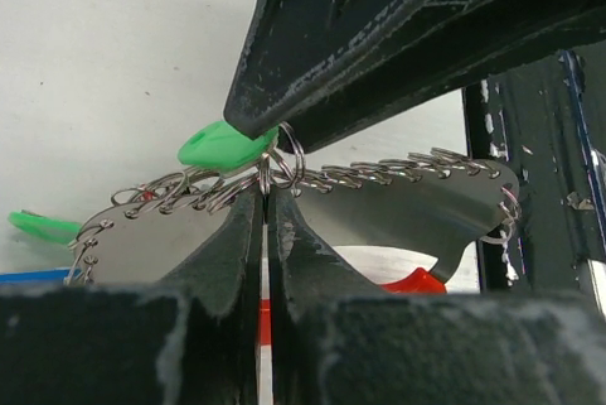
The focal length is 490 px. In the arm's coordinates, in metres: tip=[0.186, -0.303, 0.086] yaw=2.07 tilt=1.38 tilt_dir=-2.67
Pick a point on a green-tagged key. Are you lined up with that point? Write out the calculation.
Green-tagged key: pixel (219, 146)
Where the gripper would land, going straight down: (265, 193)
Gap right in the picture ≈ -0.014 m
Gap up in the picture ≈ 0.009 m
Picture right, in the arm's axes = (cos(yaw), sin(yaw)) = (cos(2.07), sin(2.07)) = (-0.479, 0.878)
Picture up, in the arm's axes = (-sin(yaw), cos(yaw)) = (-0.878, -0.479)
Move = gap right · picture right + gap up · picture up = -0.014 · (-0.479, 0.878) + 0.009 · (-0.878, -0.479) = (-0.001, -0.017) m
New position = tip + move = (0.186, -0.303) + (-0.001, -0.017) = (0.185, -0.320) m
Distance to move = √((-0.001)² + (-0.017)²) = 0.017 m
Lined up (within 0.02 m)? 0.017 < 0.02, so yes
